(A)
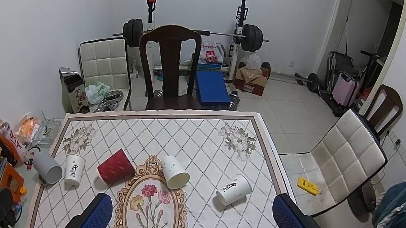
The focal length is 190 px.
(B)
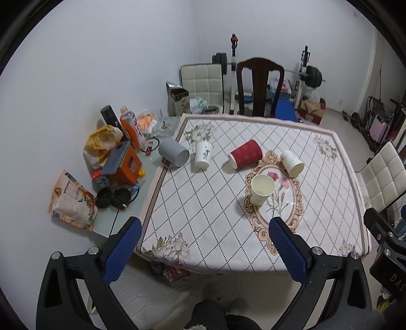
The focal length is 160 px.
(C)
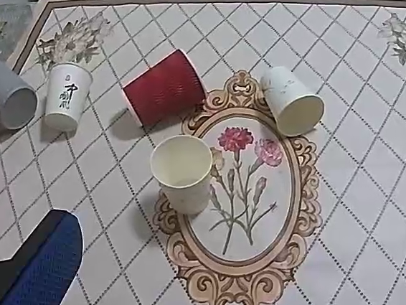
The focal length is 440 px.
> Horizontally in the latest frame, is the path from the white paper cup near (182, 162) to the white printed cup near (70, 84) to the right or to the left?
Left
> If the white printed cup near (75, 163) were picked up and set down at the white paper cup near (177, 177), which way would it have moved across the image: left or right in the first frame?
Right
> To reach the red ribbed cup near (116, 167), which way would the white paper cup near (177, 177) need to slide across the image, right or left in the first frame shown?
Left
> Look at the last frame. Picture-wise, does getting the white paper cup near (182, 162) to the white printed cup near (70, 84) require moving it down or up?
Up
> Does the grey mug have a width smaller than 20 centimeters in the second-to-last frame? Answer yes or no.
Yes
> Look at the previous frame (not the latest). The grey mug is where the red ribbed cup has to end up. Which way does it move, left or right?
Left
